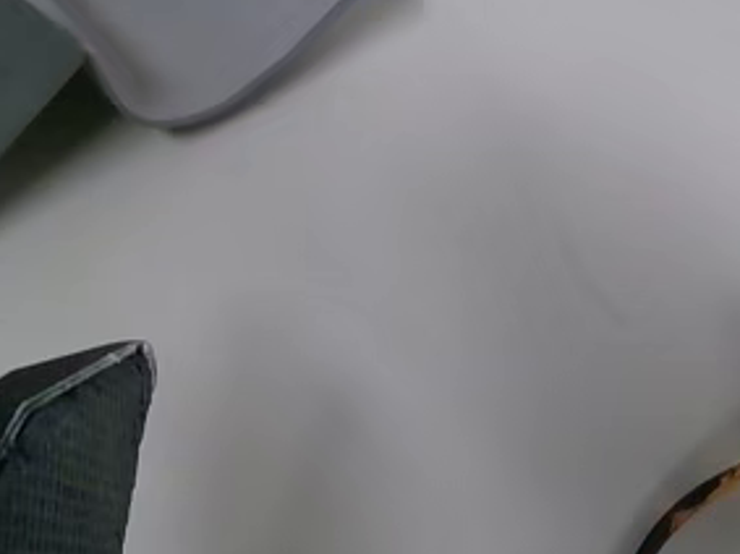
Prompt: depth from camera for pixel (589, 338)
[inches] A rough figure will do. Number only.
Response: 6

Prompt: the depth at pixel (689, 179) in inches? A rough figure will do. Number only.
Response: 7

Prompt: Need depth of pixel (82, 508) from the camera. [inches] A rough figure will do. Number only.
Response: 3

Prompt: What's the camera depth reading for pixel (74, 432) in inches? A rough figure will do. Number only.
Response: 3

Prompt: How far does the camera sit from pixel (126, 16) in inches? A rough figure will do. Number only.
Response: 8

